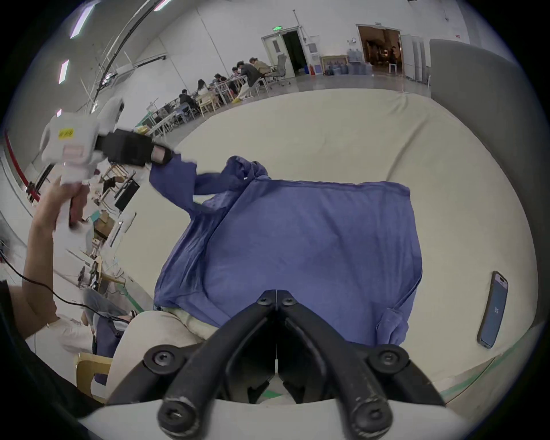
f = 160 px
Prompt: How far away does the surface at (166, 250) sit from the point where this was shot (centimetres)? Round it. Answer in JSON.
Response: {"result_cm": 41}

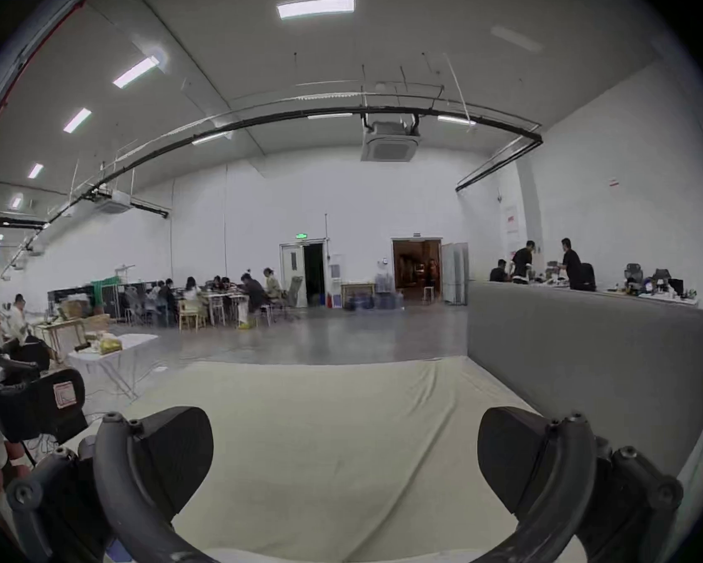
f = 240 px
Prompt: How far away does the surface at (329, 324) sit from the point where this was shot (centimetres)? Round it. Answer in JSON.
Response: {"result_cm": 515}

